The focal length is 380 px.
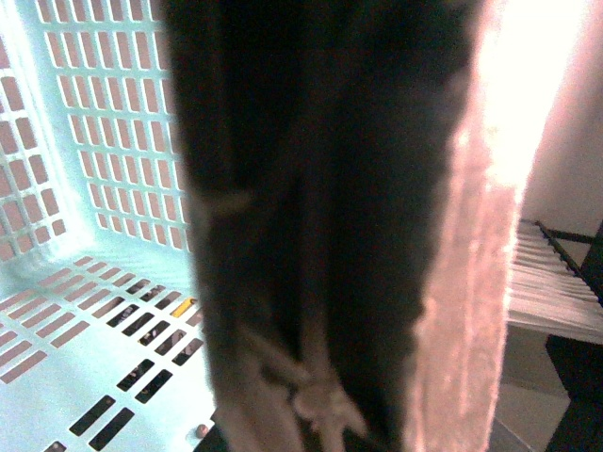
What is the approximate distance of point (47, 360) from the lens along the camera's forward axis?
0.235 meters

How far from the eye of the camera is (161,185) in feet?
0.927

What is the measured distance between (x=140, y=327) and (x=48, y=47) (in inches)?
8.02

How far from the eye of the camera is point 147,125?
265mm

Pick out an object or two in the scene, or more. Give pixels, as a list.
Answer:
- white tie [284,378]

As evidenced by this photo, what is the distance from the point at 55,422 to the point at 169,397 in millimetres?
59

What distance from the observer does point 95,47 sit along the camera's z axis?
25.0 centimetres

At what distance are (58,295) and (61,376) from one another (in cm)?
7.6

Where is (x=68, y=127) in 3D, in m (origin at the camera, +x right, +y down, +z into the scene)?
(-0.176, -0.079, 0.283)

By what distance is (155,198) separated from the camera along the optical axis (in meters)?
0.289

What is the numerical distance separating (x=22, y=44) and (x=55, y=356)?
0.209 m

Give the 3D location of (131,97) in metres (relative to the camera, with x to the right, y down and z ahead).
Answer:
(-0.117, -0.093, 0.259)

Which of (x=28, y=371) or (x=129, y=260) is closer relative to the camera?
(x=28, y=371)

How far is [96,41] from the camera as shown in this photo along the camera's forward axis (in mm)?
248

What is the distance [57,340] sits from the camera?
24.7cm

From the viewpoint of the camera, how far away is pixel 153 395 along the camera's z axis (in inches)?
8.57
